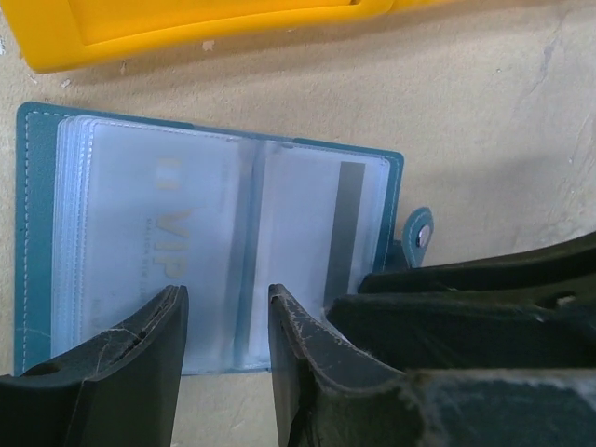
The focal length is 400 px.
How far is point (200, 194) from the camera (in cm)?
15.6
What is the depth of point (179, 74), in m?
0.15
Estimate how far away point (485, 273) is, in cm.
14.7
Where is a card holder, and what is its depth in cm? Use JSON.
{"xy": [219, 233], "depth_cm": 16.2}
